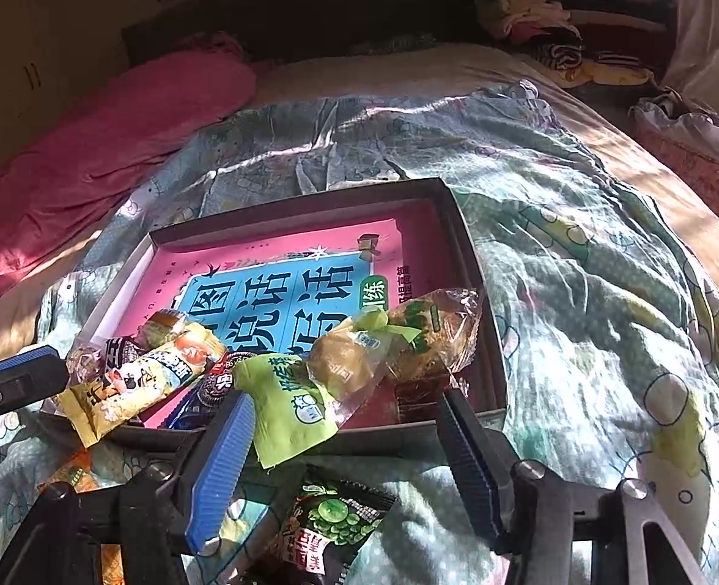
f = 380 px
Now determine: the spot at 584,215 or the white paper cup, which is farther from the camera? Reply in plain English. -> No white paper cup in view, so I can't say.
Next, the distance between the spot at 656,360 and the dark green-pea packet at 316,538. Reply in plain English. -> In the real scene, the spot at 656,360 and the dark green-pea packet at 316,538 are separated by 212 millimeters, point to point.
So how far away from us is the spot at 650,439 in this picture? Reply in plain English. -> In this image, the depth of the spot at 650,439 is roughly 146 millimeters.
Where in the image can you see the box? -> 291,202
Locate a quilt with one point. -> 597,300
